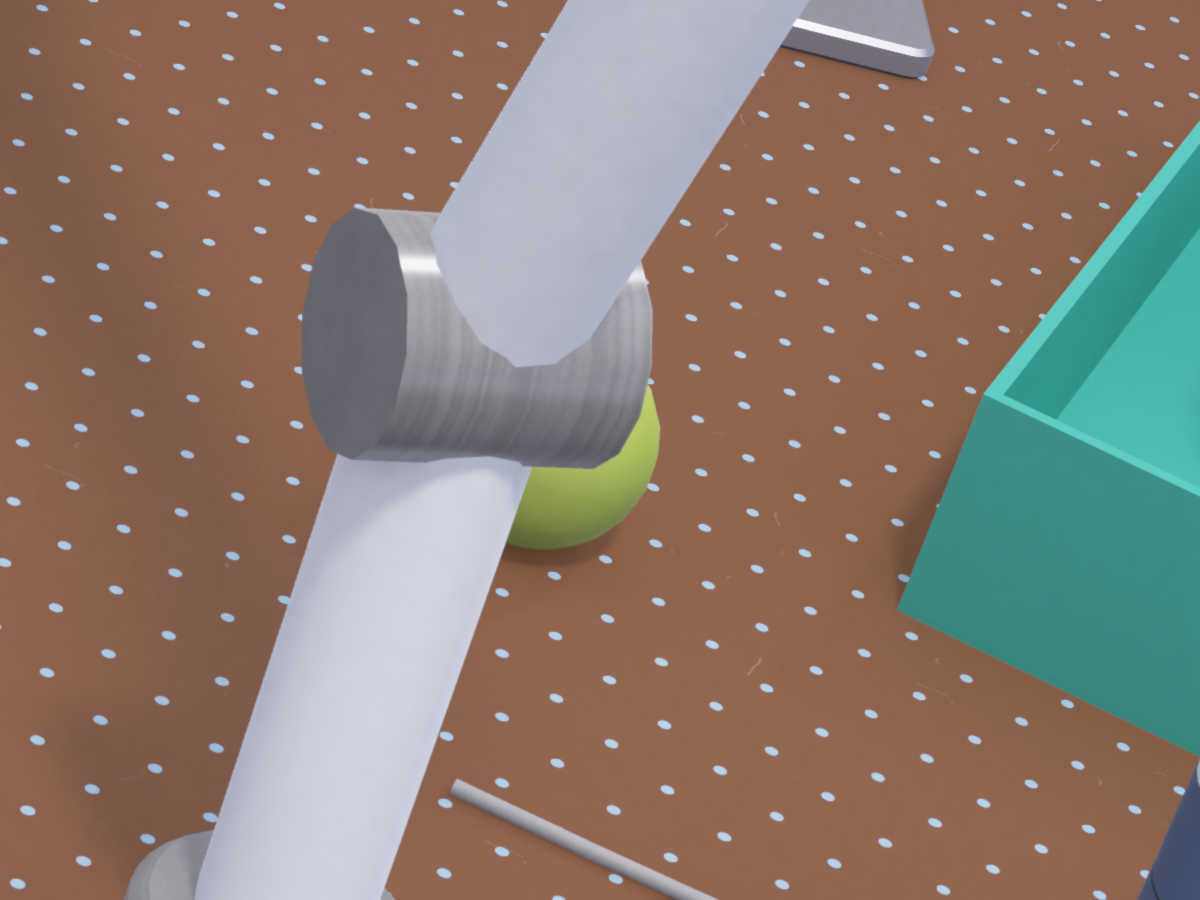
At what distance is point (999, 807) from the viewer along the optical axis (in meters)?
1.377

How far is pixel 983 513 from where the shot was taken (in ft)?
4.680

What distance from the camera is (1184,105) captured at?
1.802 m

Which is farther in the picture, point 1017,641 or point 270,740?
point 1017,641

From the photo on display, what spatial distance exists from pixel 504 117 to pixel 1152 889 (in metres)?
0.292

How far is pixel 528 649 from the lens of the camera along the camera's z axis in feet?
4.504

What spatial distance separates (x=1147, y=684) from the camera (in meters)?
1.428

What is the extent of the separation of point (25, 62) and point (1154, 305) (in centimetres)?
37.7

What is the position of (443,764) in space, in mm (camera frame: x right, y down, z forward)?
(-41, 82, 1314)

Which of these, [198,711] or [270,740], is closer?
[270,740]

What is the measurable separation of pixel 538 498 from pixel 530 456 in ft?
0.939

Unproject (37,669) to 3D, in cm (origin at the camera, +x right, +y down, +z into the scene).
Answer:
(-14.4, 5.6, 129.5)

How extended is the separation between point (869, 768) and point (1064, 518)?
9.8 centimetres

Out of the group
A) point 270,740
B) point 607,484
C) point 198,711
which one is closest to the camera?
point 270,740

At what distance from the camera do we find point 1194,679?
1.422 metres

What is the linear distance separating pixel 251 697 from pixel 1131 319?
0.433 m

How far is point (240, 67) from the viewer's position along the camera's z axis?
160.8 centimetres

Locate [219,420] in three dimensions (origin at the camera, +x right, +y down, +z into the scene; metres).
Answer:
(-0.107, -0.008, 1.424)

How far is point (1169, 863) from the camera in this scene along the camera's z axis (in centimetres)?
121.7

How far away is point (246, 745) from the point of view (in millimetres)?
1150

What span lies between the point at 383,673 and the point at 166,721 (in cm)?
18.5

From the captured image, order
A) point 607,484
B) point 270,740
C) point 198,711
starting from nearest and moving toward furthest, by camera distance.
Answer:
point 270,740, point 198,711, point 607,484

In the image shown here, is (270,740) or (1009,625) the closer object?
(270,740)
